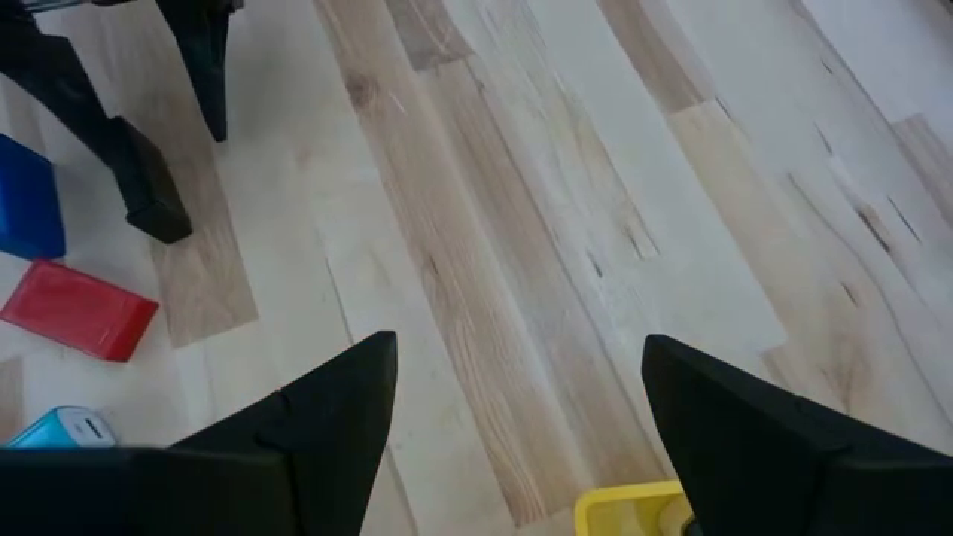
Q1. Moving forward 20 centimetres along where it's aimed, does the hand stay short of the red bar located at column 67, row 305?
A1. no

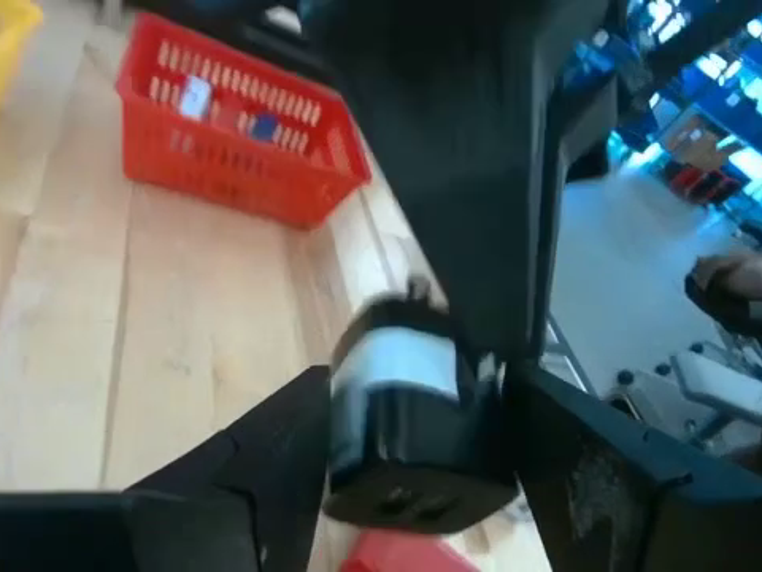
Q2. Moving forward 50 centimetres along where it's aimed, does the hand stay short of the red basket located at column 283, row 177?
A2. no

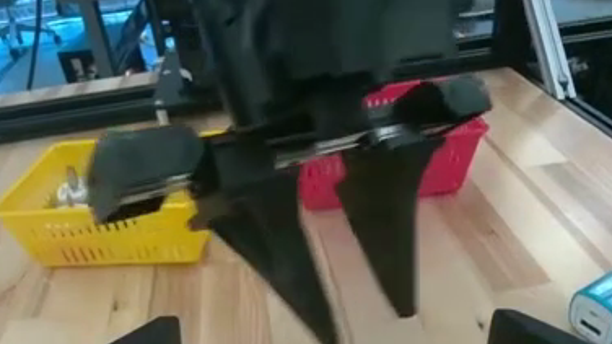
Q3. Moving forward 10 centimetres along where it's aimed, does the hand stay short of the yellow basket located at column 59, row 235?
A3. yes

